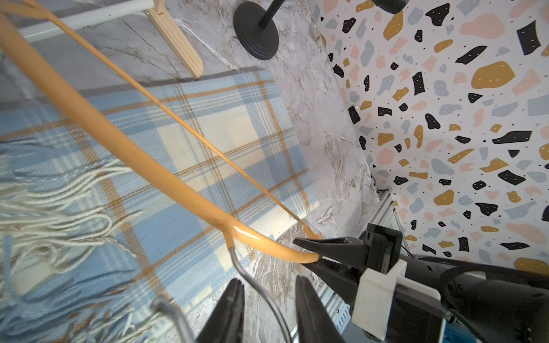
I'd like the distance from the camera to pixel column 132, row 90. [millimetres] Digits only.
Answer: 282
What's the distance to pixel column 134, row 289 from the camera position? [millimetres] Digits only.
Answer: 245
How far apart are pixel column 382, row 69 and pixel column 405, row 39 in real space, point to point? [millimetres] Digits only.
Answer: 78
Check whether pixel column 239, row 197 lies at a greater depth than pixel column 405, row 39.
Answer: no
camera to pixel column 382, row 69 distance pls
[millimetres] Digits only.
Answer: 566
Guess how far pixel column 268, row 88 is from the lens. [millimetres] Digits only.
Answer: 407
